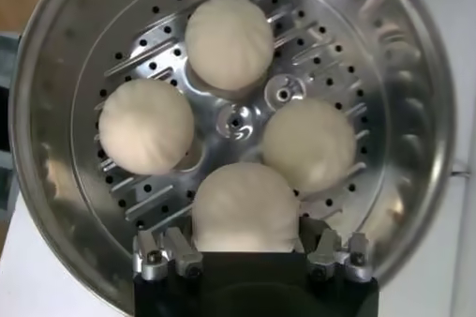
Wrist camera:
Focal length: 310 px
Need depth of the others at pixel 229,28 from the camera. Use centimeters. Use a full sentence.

The estimated depth of the others at pixel 229,28 from the camera is 23.4 centimeters.

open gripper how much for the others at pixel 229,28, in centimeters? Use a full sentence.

The width of the others at pixel 229,28 is 7.1 centimeters.

